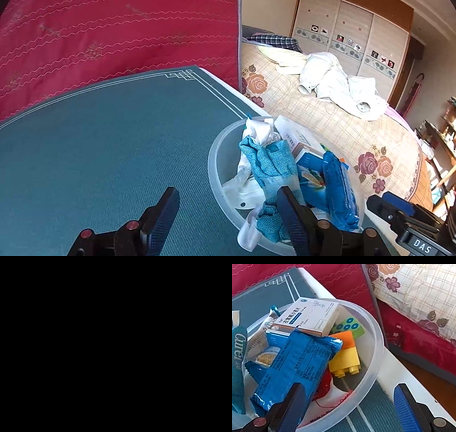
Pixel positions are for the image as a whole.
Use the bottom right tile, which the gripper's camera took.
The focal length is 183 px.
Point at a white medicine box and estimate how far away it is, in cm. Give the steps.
Pixel: (308, 315)
Opposite edges: (281, 314), (336, 319)
Apparent size = sqrt((336 - 281)**2 + (319 - 314)**2) = 55 px
Real size ~ 7.0 cm
Distance from the camera = focal length * real size / apparent size = 183 * 7.0 / 55 = 23.3 cm
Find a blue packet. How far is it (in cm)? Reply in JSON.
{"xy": [292, 371], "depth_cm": 14.9}
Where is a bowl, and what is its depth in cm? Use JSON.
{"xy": [371, 374], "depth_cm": 16.0}
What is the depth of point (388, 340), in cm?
104.9
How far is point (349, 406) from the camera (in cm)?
14.1
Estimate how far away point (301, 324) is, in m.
0.20
